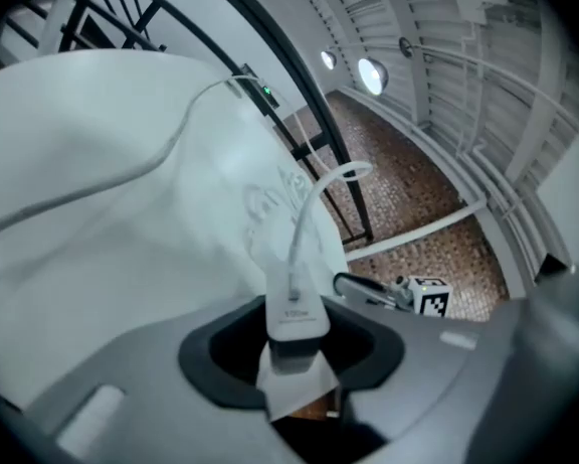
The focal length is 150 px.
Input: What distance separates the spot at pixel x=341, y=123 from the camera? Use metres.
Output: about 3.115 m
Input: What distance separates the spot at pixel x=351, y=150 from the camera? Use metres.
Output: about 2.653 m
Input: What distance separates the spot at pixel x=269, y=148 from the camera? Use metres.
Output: about 0.314 m
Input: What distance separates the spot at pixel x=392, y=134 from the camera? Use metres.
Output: about 2.247 m
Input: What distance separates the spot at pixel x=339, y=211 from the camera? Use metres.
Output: about 1.351 m
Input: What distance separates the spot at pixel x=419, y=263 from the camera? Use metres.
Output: about 1.469 m
